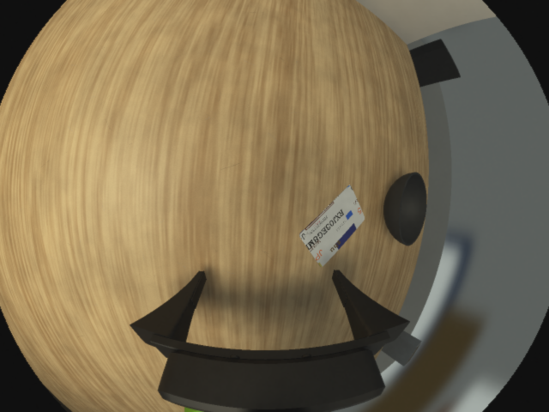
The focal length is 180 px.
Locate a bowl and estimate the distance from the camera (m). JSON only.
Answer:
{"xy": [408, 208], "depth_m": 0.240}

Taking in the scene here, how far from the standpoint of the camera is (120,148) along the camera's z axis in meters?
0.106

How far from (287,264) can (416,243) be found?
1.041 ft

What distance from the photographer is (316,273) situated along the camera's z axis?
0.193 meters

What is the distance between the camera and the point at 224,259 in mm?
151

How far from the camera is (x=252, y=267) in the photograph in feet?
0.532

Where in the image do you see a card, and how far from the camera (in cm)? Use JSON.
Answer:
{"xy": [333, 227], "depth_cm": 19.3}

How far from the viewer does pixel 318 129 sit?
174mm

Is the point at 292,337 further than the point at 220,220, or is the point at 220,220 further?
the point at 292,337

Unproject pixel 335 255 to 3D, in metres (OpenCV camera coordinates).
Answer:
(0.072, 0.058, 0.201)

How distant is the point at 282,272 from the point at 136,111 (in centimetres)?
20.3

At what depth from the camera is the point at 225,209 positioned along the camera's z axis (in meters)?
0.147

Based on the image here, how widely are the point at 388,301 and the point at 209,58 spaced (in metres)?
0.471

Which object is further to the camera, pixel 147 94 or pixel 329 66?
pixel 329 66

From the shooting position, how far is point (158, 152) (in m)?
0.120

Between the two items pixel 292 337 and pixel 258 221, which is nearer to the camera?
pixel 258 221

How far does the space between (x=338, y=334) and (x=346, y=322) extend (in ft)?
0.084

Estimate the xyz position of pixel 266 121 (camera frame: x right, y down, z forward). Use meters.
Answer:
(-0.007, -0.076, 0.152)

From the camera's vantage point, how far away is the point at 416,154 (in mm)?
268
